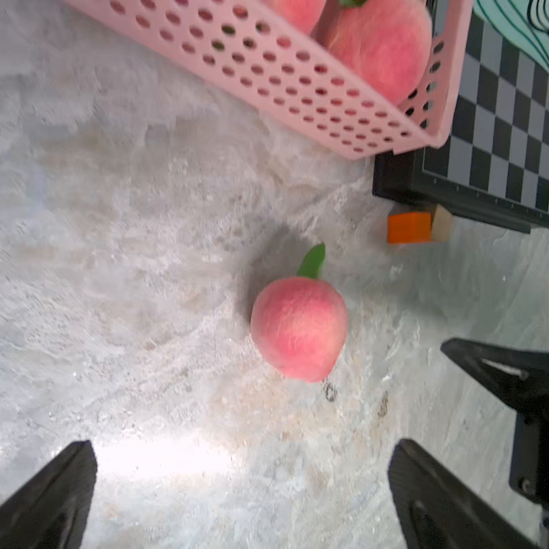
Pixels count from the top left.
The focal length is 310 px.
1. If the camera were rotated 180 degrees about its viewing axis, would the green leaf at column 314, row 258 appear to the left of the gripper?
Yes.
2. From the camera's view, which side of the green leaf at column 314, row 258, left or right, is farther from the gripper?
Right.
